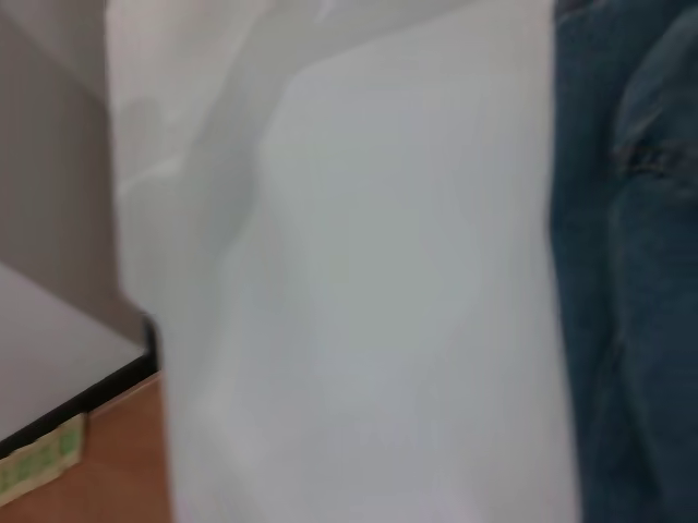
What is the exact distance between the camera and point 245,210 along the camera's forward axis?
1.307 feet

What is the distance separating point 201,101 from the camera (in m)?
0.481

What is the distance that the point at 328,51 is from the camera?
0.442m

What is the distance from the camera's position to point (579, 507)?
23.1 cm

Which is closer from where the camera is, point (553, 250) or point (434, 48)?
point (553, 250)

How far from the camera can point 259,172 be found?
411 mm

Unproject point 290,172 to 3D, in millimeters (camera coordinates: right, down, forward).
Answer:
(-40, -55, 398)

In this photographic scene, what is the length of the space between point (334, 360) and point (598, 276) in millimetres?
124

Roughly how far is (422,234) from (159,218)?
19.3 cm

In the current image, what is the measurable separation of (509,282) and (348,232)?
0.099 meters

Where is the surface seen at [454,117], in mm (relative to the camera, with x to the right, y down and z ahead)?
(53, -79, 359)

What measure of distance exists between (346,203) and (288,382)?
0.104 m

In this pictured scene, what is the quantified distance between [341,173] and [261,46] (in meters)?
0.162

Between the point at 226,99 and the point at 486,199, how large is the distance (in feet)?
0.760

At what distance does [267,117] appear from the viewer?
43.6cm

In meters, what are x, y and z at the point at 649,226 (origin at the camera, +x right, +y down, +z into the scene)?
(0.116, -0.015, 0.264)

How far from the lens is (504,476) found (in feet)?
0.807

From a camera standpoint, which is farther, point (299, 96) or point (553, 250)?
point (299, 96)

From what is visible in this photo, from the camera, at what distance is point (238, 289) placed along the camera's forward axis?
1.209ft

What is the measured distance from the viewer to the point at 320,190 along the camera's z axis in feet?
1.241
